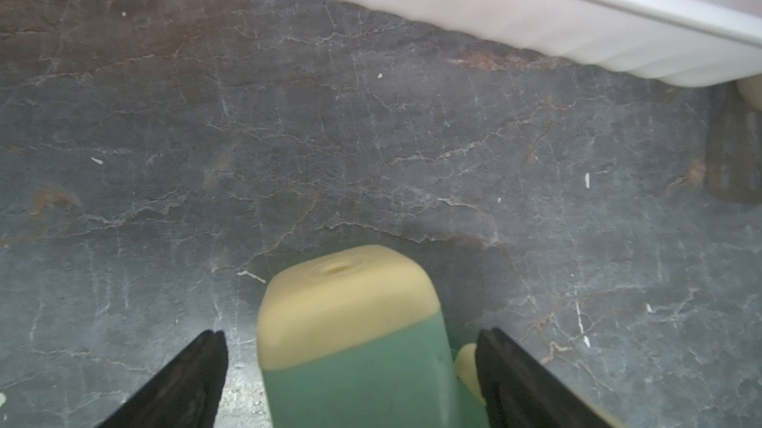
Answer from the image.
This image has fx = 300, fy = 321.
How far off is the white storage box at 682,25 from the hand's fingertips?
17.8 cm
